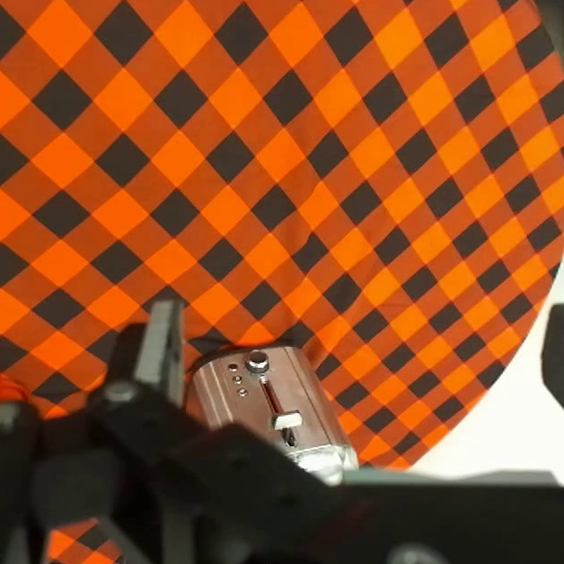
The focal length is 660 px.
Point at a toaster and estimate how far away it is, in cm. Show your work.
Pixel: (254, 389)
Opposite edges: (203, 363), (343, 430)
Size in the image = sqrt((343 - 203)^2 + (430 - 363)^2) = 155 px
Physical size: about 18.0 cm
Distance from the camera = focal length * physical size / size in the image = 660 * 18.0 / 155 = 76.6 cm
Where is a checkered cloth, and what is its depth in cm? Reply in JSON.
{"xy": [233, 119], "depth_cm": 65.7}
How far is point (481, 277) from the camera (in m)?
0.87
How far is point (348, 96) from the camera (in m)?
0.68
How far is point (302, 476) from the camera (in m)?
0.09
